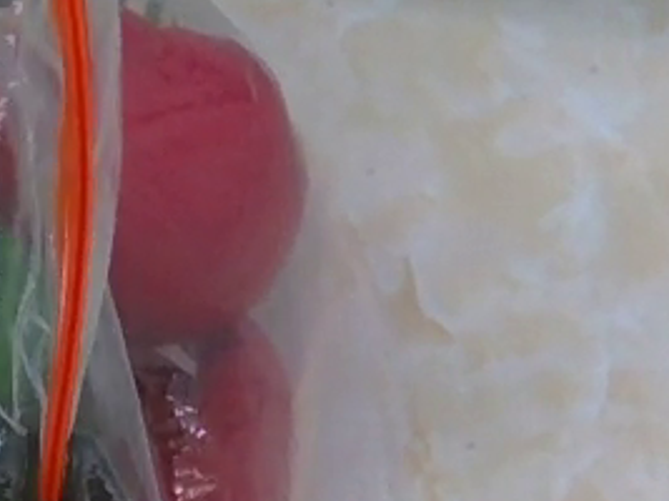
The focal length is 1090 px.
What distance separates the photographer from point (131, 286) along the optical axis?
228 mm

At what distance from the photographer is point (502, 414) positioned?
1.106 ft

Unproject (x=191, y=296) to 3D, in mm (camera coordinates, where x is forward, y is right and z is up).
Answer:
(239, -32, -10)

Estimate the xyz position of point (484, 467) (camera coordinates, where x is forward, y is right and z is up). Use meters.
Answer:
(0.335, 0.042, -0.064)

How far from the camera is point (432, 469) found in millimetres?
332

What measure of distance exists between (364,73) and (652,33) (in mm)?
86

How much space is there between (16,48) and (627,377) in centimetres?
25.1

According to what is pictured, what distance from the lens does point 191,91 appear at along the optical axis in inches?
9.06

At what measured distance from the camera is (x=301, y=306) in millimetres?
326

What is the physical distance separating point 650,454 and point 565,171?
8.7cm

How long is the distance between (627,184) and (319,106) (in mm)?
94

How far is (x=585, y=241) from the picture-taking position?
0.345 m

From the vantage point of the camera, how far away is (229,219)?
0.236 m

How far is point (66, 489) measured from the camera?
0.115 m

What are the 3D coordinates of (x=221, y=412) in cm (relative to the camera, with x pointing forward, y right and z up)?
(25.4, -2.7, -3.8)

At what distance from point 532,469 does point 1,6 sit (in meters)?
0.245

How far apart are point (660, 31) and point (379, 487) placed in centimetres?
15.9

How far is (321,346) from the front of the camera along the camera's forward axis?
1.072 feet
